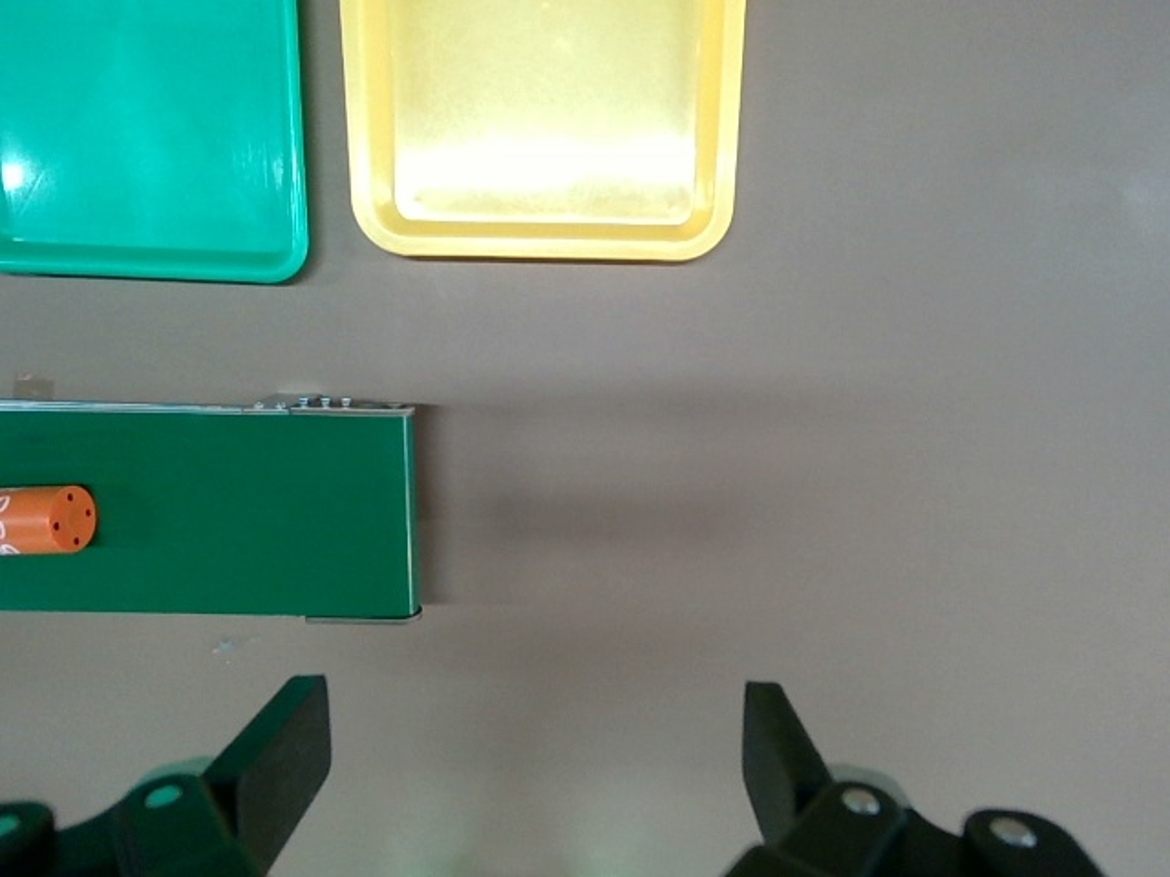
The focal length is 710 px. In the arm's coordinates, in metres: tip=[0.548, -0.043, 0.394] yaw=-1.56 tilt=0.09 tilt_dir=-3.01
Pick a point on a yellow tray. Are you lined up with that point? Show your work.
Yellow tray: pixel (525, 128)
Going straight down, the gripper lands at: (564, 414)
Offset right in the image ≈ -0.023 m
Offset up in the image ≈ 0.208 m
Image right, in the arm's axes = (cos(yaw), sin(yaw)) = (cos(-1.56), sin(-1.56)) = (0.011, -1.000)
Image up, in the arm's axes = (-sin(yaw), cos(yaw)) = (1.000, 0.011)
Move = offset right × image right + offset up × image up = -0.023 × (0.011, -1.000) + 0.208 × (1.000, 0.011) = (0.208, 0.025) m
New position = tip + move = (0.548, -0.043) + (0.208, 0.025) = (0.756, -0.018) m
Distance to move = √(0.208² + 0.025²) = 0.209 m
Lined up (within 0.02 m)? 0.209 ≥ 0.02, so no
